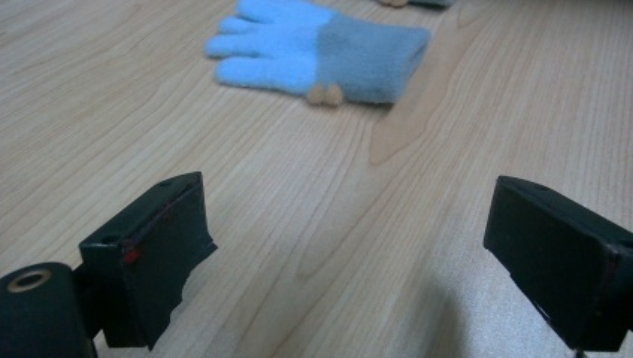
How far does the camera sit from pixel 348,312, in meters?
0.109

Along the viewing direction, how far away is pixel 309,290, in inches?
4.5

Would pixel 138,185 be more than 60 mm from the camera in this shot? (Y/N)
Y

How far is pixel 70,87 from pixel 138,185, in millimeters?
98

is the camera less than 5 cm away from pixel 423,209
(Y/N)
N

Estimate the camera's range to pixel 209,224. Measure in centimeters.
13.2

